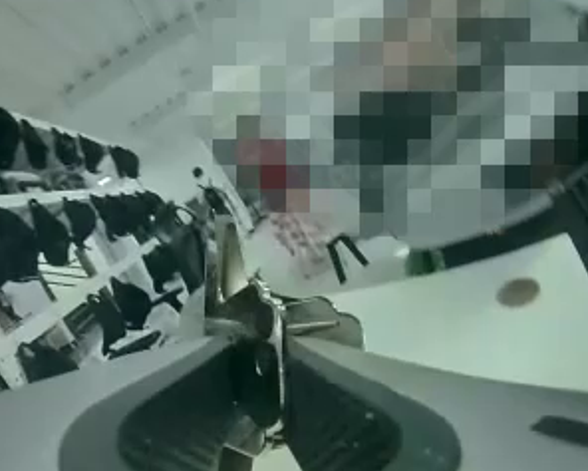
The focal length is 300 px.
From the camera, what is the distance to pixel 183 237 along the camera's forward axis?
3.804ft

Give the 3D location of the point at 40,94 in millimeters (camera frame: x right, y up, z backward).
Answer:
(-2458, 1323, -2094)

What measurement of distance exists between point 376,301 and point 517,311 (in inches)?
9.49

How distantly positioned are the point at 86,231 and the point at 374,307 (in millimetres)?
1176

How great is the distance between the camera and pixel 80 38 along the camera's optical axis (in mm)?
1829

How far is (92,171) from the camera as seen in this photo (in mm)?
1510

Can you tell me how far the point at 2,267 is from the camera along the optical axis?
58.9 cm

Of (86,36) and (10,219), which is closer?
(10,219)

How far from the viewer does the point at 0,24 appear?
3.716 feet

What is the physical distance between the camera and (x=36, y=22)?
4.441 ft

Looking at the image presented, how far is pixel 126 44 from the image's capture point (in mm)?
2321

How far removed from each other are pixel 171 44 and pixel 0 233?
2.722 metres

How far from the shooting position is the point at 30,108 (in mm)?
2123

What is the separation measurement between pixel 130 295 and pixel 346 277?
3.363 feet

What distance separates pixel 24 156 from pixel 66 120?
2277 mm

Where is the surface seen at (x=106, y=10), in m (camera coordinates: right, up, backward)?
(-1.505, 1.812, -1.727)

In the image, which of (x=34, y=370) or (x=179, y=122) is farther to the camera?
(x=179, y=122)

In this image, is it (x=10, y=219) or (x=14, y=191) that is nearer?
(x=10, y=219)

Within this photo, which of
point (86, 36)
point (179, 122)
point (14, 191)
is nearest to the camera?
point (14, 191)

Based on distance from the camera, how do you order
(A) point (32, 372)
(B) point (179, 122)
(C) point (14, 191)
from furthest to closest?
1. (B) point (179, 122)
2. (C) point (14, 191)
3. (A) point (32, 372)

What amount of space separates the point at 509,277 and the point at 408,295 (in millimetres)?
163

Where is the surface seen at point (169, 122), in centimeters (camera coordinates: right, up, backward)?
(-189.6, 172.5, -411.5)

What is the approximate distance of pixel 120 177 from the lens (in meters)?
1.992
